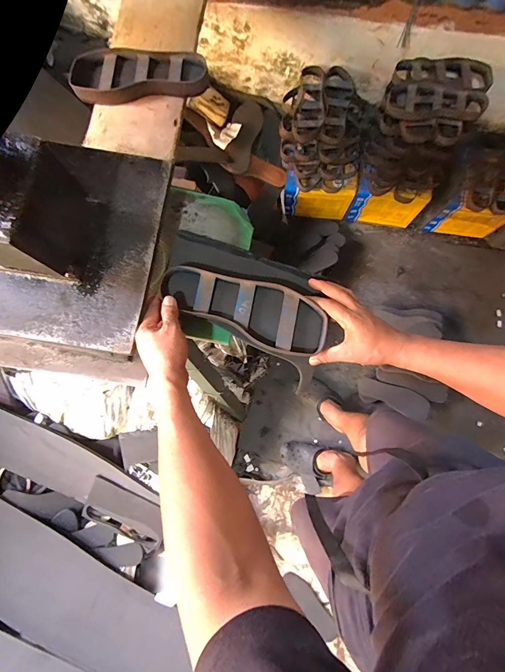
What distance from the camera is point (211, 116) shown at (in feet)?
3.48

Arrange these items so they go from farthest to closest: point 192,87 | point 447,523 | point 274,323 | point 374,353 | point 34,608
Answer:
point 34,608 > point 192,87 > point 274,323 > point 374,353 > point 447,523

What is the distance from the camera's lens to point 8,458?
1050 mm

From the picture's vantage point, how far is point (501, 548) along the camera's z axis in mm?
215

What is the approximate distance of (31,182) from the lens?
34.3 cm

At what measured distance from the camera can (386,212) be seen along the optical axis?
1246 millimetres

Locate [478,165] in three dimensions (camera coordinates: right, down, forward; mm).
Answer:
(764, -577, 1111)

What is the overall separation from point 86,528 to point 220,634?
3.637ft

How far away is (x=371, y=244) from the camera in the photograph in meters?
1.35

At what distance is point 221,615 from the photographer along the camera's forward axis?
0.756 feet

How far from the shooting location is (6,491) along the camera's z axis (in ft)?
3.39

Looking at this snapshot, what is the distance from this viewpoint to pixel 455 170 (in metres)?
1.08

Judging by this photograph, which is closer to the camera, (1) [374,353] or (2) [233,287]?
(1) [374,353]

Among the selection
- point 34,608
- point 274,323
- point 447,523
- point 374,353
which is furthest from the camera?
point 34,608

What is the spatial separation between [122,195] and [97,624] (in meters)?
1.31

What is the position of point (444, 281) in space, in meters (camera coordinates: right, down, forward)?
(0.771, -0.217, 1.321)

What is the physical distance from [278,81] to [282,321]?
0.93 metres

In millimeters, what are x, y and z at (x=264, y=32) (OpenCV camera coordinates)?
(32, -835, 905)

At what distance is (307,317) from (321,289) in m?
0.05

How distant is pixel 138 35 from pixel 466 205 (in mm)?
1073

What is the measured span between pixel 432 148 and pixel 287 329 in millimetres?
815

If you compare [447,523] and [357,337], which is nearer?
[447,523]
